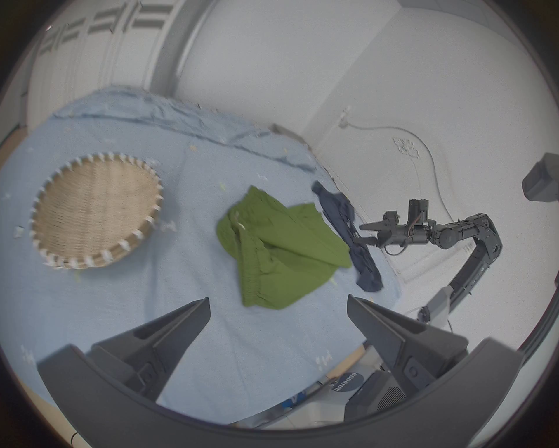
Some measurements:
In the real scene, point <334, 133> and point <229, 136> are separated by 1.0 m, point to point.
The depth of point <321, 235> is 0.5 m.
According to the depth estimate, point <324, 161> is 1.3 m from the camera.
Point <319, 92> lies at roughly 1.4 m from the camera.
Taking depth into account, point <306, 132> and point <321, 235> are 1.7 m apart.
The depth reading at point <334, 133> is 1.2 m.
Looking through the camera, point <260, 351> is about 0.2 m away.
